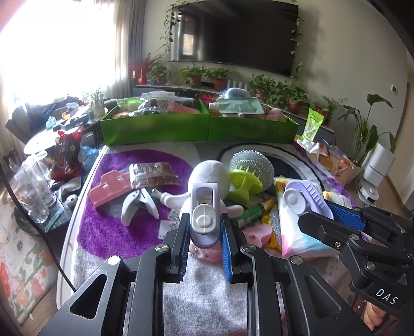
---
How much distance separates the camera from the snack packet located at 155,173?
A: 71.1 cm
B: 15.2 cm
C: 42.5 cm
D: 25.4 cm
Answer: D
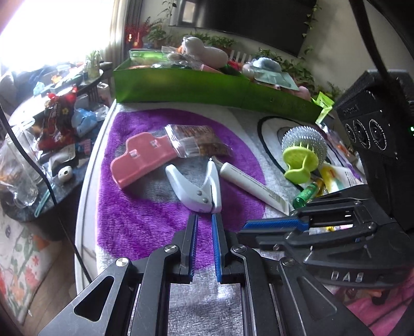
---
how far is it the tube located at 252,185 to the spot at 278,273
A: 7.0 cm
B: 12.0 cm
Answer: B
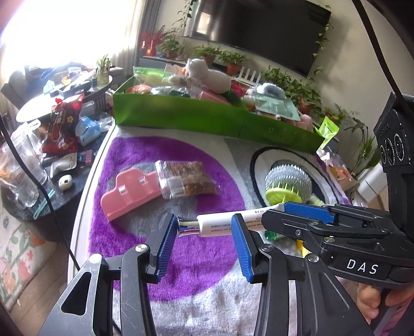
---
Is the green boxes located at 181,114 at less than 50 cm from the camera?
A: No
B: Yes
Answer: B
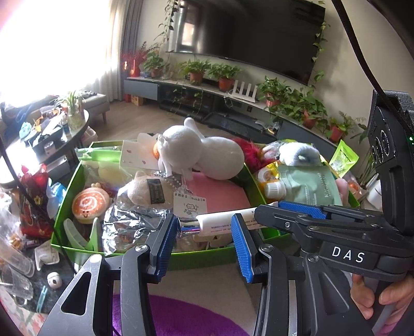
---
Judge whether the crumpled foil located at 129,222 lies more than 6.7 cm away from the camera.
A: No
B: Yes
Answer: B
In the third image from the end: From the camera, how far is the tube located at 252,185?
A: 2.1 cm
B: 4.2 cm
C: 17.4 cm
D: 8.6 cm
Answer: C
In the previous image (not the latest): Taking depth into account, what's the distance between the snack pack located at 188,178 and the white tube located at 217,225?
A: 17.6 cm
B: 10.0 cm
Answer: B
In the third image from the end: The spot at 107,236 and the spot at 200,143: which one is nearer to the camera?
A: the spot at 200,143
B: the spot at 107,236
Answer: B
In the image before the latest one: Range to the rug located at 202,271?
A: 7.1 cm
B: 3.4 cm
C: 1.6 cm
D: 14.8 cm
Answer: D
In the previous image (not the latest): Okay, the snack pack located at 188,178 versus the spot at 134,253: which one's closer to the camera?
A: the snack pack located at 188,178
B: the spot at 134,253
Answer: B
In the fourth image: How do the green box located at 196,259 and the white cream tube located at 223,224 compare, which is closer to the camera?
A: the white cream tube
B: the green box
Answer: A
